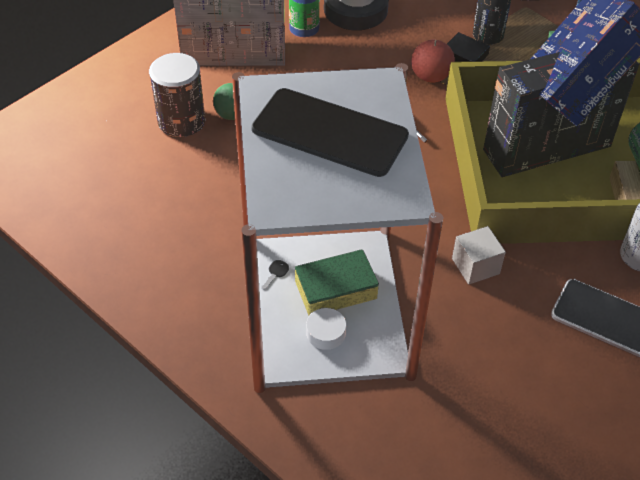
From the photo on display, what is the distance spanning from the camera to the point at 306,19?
161.5cm

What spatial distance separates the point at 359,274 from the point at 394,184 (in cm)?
27.5

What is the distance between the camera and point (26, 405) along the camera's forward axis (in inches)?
86.11

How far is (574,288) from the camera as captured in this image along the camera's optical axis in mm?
1304

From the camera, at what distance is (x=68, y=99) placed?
5.048ft

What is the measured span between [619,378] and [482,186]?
1.019ft

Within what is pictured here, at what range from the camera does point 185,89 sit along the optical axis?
141.4cm

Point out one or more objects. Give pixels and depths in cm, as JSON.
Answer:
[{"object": "can", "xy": [177, 94], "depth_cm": 141.6}, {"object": "box", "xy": [468, 48], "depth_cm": 159.6}]

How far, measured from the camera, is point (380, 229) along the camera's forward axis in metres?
1.358

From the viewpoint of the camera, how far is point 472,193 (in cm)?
135.7

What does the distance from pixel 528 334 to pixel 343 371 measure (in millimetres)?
251

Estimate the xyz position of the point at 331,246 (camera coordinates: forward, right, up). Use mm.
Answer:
(1342, 16, -9)

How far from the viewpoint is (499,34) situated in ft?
5.302

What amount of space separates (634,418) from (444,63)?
63.0 cm

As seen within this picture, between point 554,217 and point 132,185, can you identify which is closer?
point 554,217

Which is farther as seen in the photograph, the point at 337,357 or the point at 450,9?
the point at 450,9

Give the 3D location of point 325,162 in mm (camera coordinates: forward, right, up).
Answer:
(1033, 6, 83)

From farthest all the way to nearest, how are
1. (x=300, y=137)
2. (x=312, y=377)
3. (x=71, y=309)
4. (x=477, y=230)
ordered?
(x=71, y=309) > (x=477, y=230) > (x=312, y=377) > (x=300, y=137)
